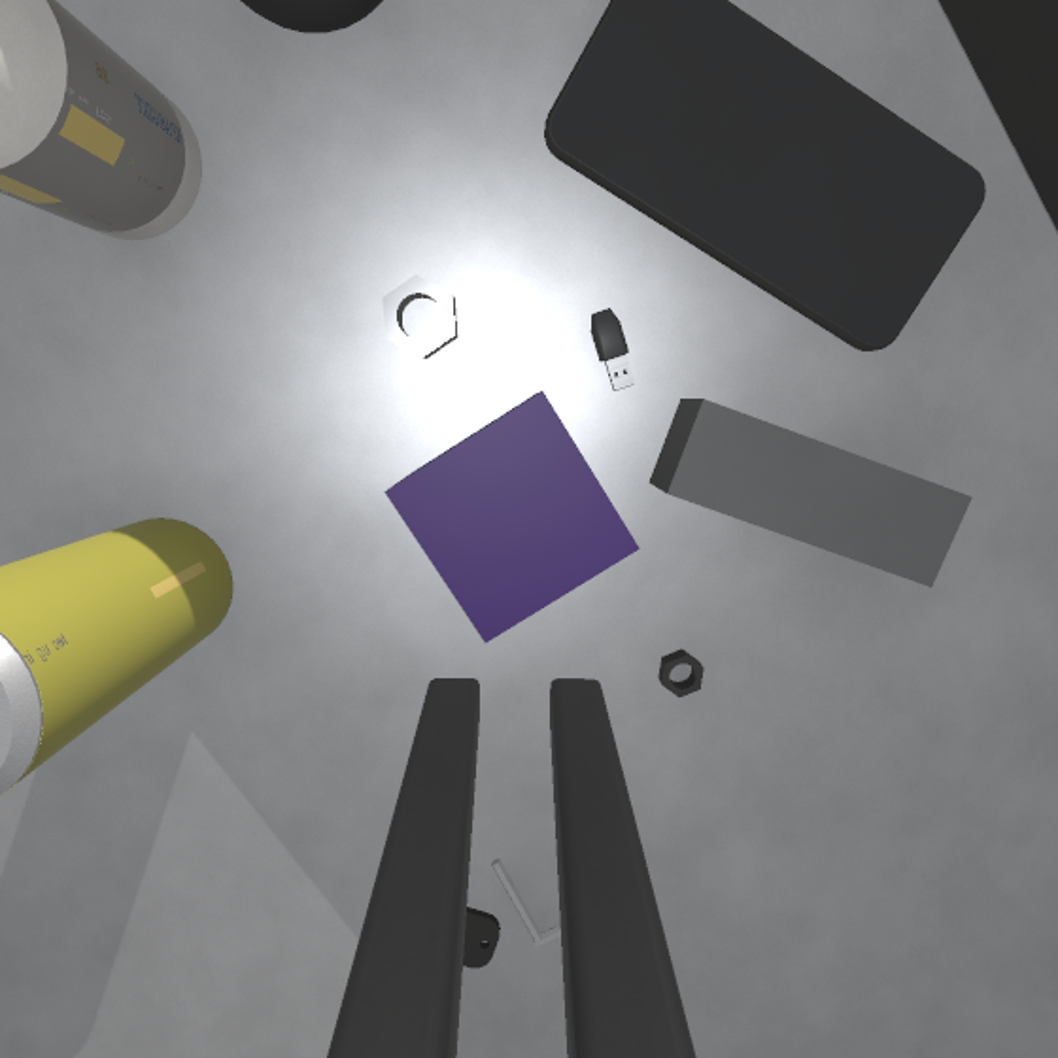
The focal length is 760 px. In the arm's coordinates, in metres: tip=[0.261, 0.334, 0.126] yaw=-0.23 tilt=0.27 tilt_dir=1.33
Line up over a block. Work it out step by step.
Block: at (512, 516)
Where the gripper would land: (514, 525)
Offset right in the image: about -0.001 m
Offset up in the image: about 0.003 m
Image right, in the arm's axes = (cos(yaw), sin(yaw)) = (cos(-0.23), sin(-0.23)) = (0.974, -0.228)
Image up, in the arm's axes = (-sin(yaw), cos(yaw)) = (0.228, 0.974)
Move = offset right * image right + offset up * image up = -0.001 * (0.974, -0.228) + 0.003 * (0.228, 0.974) = (0.000, 0.003) m
Target = tip + move = (0.261, 0.334) + (0.000, 0.003) = (0.261, 0.337) m
Distance to move = sqrt(0.000^2 + 0.003^2) = 0.003 m
Lined up to begin with (within 0.02 m)? 0.003 < 0.02, so yes
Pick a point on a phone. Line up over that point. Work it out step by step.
Phone: at (764, 163)
Where the gripper would land: (514, 525)
Offset right in the image: about 0.089 m
Offset up in the image: about 0.127 m
Image right, in the arm's axes = (cos(yaw), sin(yaw)) = (cos(-0.23), sin(-0.23)) = (0.974, -0.228)
Image up, in the arm's axes = (-sin(yaw), cos(yaw)) = (0.228, 0.974)
Move = offset right * image right + offset up * image up = 0.089 * (0.974, -0.228) + 0.127 * (0.228, 0.974) = (0.116, 0.103) m
Target = tip + move = (0.261, 0.334) + (0.116, 0.103) = (0.377, 0.437) m
Distance to move = sqrt(0.116^2 + 0.103^2) = 0.155 m
Lined up to begin with (within 0.02 m)? 0.155 >= 0.02, so no
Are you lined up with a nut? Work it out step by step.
Nut: at (403, 301)
Where the gripper would land: (514, 525)
Offset right in the image: about -0.042 m
Offset up in the image: about 0.075 m
Image right, in the arm's axes = (cos(yaw), sin(yaw)) = (cos(-0.23), sin(-0.23)) = (0.974, -0.228)
Image up, in the arm's axes = (-sin(yaw), cos(yaw)) = (0.228, 0.974)
Move = offset right * image right + offset up * image up = -0.042 * (0.974, -0.228) + 0.075 * (0.228, 0.974) = (-0.024, 0.083) m
Target = tip + move = (0.261, 0.334) + (-0.024, 0.083) = (0.237, 0.417) m
Distance to move = sqrt((-0.024)^2 + 0.083^2) = 0.086 m
Lined up (within 0.02 m)? 0.086 >= 0.02, so no
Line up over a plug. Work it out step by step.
Plug: at (611, 348)
Where the gripper would land: (514, 525)
Offset right in the image: about 0.035 m
Offset up in the image: about 0.060 m
Image right, in the arm's axes = (cos(yaw), sin(yaw)) = (cos(-0.23), sin(-0.23)) = (0.974, -0.228)
Image up, in the arm's axes = (-sin(yaw), cos(yaw)) = (0.228, 0.974)
Move = offset right * image right + offset up * image up = 0.035 * (0.974, -0.228) + 0.060 * (0.228, 0.974) = (0.048, 0.050) m
Target = tip + move = (0.261, 0.334) + (0.048, 0.050) = (0.309, 0.384) m
Distance to move = sqrt(0.048^2 + 0.050^2) = 0.069 m
Lined up to begin with (within 0.02 m)? 0.069 >= 0.02, so no
